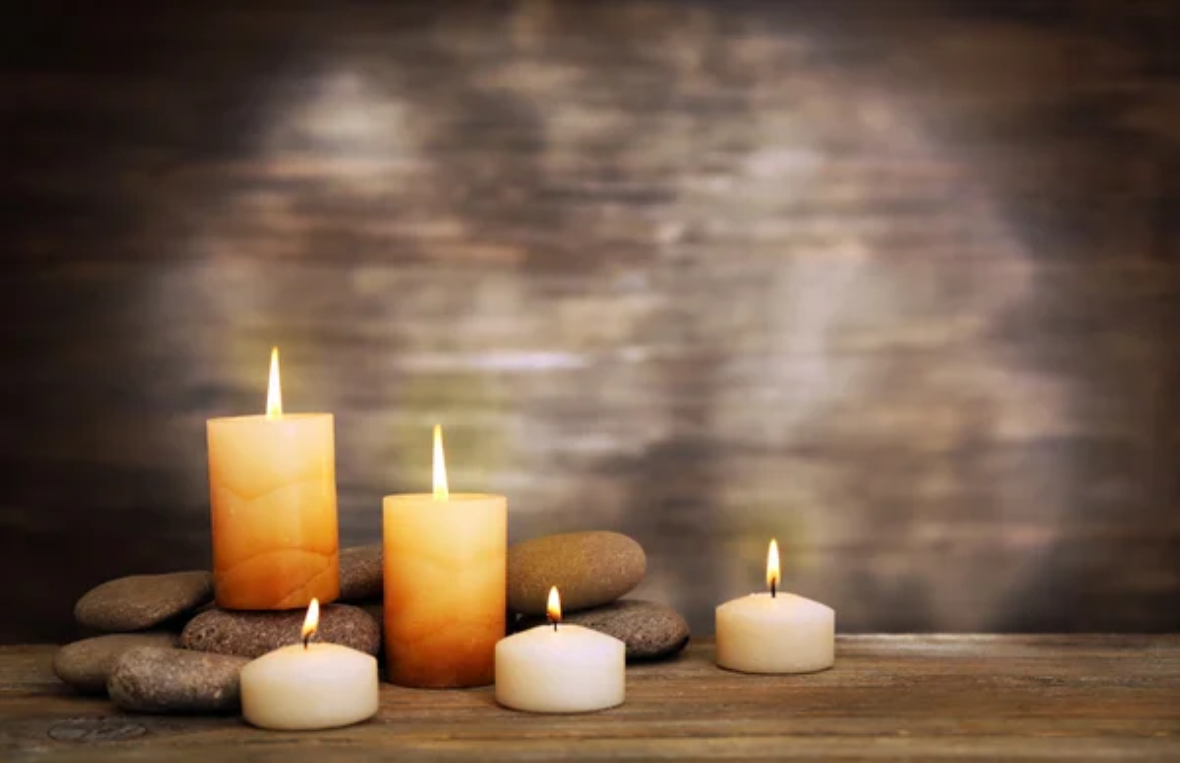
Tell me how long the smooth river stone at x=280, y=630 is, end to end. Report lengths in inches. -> 3.2 in
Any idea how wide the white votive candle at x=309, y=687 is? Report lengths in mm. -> 51 mm
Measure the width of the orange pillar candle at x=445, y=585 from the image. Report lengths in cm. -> 4.9 cm
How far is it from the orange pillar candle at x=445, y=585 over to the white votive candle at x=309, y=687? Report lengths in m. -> 0.092 m
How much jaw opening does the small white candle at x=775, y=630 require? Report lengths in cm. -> 5.0 cm
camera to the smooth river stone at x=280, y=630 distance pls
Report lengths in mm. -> 959 mm
